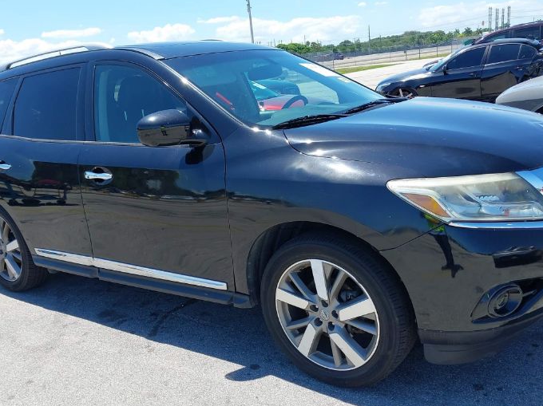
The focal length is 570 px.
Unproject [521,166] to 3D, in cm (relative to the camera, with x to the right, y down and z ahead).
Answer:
(113, -17, 261)

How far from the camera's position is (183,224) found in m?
3.30

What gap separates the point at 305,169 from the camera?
2.81 meters

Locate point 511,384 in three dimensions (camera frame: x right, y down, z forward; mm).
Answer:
(1211, 919, 2887)

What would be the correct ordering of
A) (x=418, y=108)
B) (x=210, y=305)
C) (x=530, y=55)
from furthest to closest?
(x=530, y=55) > (x=210, y=305) > (x=418, y=108)

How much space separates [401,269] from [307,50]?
77.6 meters

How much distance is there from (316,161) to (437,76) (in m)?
10.3

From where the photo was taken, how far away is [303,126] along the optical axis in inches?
123

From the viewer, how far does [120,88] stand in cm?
375

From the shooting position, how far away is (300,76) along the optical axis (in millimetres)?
4017

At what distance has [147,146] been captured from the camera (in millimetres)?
3410

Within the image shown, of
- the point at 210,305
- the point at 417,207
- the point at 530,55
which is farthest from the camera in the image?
the point at 530,55

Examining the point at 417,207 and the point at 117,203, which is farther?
the point at 117,203

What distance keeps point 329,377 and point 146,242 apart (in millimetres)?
1380

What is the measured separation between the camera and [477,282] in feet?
8.10

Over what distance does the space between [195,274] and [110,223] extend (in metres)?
0.72

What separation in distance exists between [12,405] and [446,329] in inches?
92.8

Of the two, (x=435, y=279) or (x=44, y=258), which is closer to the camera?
(x=435, y=279)

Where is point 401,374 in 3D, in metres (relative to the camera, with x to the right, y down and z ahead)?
(0.70, 0.92, 3.07)

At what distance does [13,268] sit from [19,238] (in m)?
0.35

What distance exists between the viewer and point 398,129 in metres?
2.89

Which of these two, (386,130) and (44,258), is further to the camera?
(44,258)

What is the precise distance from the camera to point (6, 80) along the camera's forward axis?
15.5 ft
